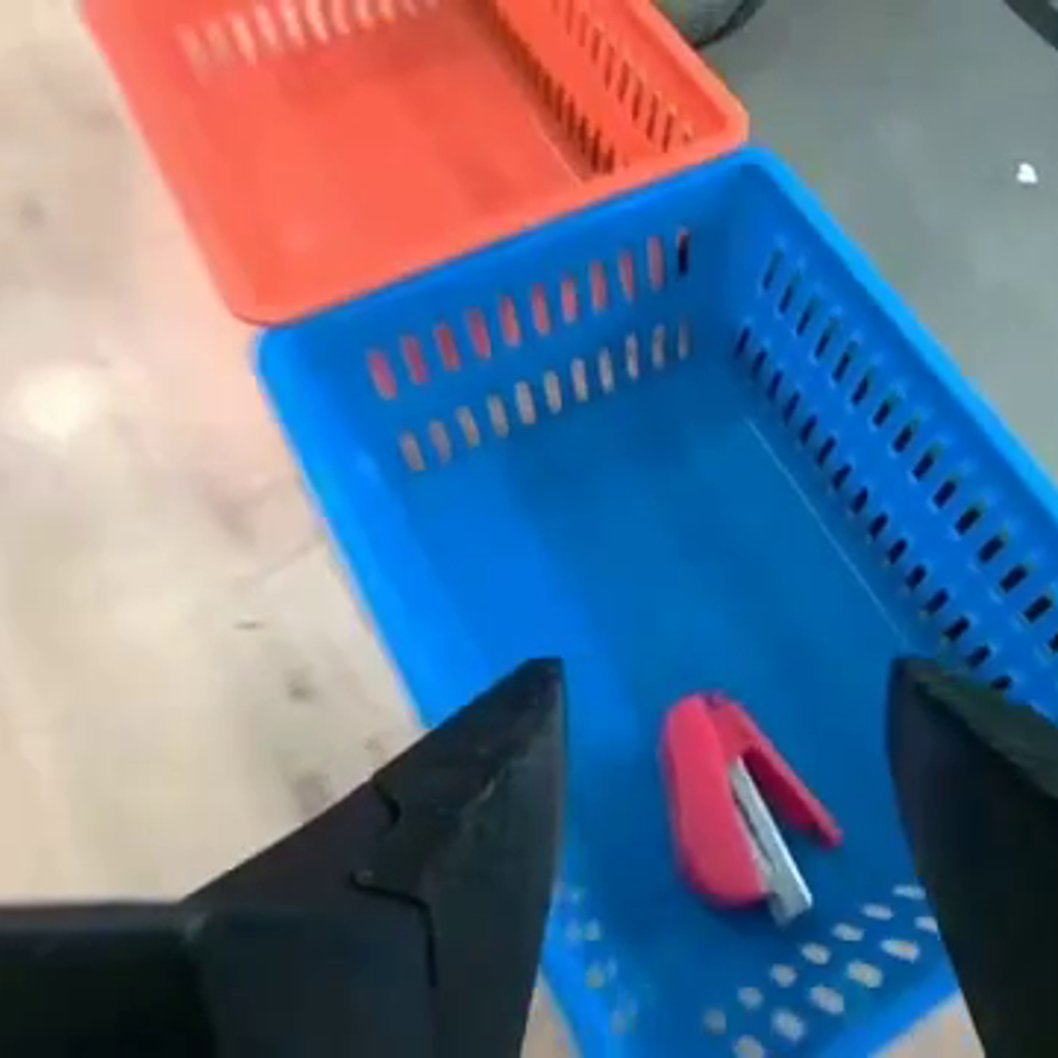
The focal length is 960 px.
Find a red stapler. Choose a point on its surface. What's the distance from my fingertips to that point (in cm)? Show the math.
Where the fingertips would meet: pixel (744, 693), depth ≈ 10.9 cm
Red stapler: pixel (727, 800), depth ≈ 17.6 cm
Ahead = object depth - fingertip depth = 17.6 - 10.9 = 6.7 cm
Right of the fingertips ≈ 0.3 cm
Down from the fingertips ≈ 3.1 cm
Straight-line distance = √(ahead² + right² + down²) = √(6.7² + 0.3² + 3.1²) = 7.4 cm
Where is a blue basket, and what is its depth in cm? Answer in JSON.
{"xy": [983, 615], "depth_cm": 19.0}
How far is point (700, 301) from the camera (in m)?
0.224
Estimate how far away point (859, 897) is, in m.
0.185
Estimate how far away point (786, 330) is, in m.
0.212
